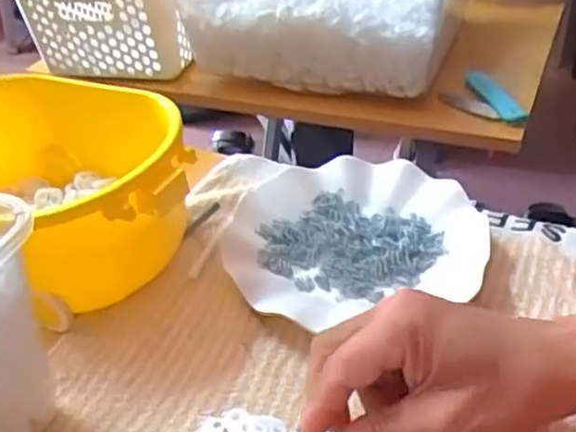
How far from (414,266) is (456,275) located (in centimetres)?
3.1

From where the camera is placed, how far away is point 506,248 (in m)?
0.480

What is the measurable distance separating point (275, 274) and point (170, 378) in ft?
0.336

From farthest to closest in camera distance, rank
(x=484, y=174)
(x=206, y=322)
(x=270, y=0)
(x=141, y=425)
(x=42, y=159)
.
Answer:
1. (x=484, y=174)
2. (x=270, y=0)
3. (x=42, y=159)
4. (x=206, y=322)
5. (x=141, y=425)

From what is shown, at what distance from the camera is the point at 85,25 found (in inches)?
28.23

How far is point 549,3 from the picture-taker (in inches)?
33.43

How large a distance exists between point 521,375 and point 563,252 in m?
0.205

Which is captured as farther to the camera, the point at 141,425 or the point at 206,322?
the point at 206,322

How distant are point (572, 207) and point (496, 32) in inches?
25.39

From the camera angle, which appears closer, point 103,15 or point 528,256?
point 528,256

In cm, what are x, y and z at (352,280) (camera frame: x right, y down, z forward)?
(4.5, 4.5, 45.1)

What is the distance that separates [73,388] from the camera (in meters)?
0.405

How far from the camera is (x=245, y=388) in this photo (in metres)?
0.395

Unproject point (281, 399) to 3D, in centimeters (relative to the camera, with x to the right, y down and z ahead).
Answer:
(-0.4, 10.8, 38.6)

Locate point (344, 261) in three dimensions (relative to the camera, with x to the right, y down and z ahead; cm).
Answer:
(4.0, 3.2, 46.3)

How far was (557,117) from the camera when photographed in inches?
73.93

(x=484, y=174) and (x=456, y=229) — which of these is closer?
(x=456, y=229)

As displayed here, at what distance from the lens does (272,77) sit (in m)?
0.696

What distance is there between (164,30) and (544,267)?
0.469 metres

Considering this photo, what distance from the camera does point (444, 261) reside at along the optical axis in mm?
457

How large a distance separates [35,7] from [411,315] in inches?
23.68

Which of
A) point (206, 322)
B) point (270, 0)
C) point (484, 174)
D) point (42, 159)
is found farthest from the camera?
point (484, 174)

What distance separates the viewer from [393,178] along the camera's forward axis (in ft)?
1.741
